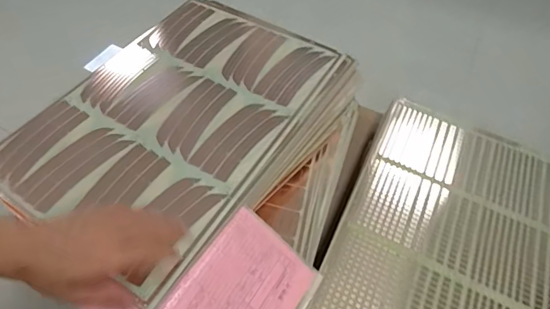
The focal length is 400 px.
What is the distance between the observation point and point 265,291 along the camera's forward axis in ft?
1.673

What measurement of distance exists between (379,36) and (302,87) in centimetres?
148.7

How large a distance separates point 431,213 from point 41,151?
0.623m

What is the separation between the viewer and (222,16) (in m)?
0.781

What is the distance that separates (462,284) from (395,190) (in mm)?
166

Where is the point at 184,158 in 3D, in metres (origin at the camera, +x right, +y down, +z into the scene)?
(-0.130, 0.006, 0.560)

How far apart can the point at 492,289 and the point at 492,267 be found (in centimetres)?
3.6

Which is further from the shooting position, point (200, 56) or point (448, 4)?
point (448, 4)

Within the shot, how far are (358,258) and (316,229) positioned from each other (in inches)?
3.00

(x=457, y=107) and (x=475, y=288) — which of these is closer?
(x=475, y=288)

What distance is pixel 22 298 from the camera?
0.713m

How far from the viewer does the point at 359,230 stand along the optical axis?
0.663 m

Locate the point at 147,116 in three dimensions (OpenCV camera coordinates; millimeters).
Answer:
(-202, -61, 610)

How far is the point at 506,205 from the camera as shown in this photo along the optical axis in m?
0.739

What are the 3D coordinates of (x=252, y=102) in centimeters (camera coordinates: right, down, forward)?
(-3.8, -8.4, 64.2)

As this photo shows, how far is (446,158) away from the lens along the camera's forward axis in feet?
2.549

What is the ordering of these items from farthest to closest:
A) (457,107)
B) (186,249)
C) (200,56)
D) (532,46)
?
(457,107) > (532,46) > (200,56) > (186,249)

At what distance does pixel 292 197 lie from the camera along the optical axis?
67.8 centimetres

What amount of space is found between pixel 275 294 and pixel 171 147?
245 mm

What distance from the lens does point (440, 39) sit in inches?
75.25

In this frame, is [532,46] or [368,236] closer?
[368,236]

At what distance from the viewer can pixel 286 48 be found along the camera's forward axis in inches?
28.77

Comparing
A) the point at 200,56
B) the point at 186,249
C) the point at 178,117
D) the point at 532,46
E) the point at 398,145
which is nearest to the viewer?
the point at 186,249
